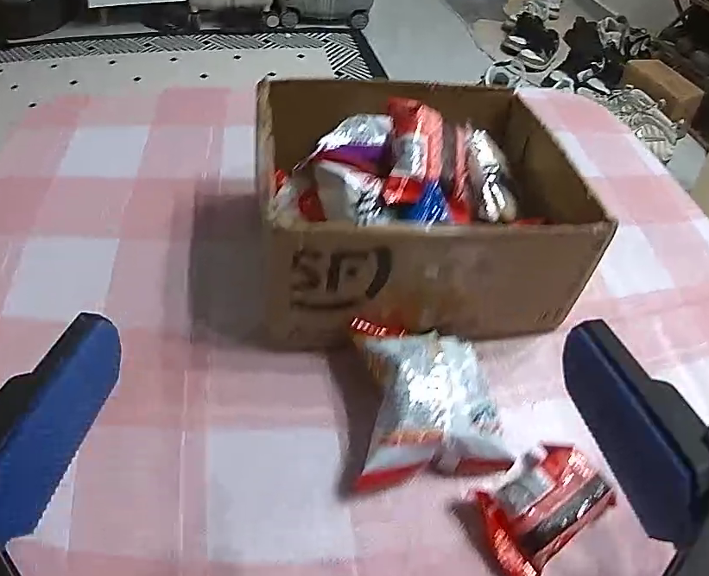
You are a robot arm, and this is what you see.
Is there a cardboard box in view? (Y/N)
Y
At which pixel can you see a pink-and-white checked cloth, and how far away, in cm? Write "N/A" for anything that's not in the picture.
[114, 247], 38.9 centimeters
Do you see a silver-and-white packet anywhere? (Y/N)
Y
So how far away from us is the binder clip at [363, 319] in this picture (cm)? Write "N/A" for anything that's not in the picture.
N/A
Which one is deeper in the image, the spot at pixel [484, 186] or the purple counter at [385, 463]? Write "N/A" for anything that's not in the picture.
N/A
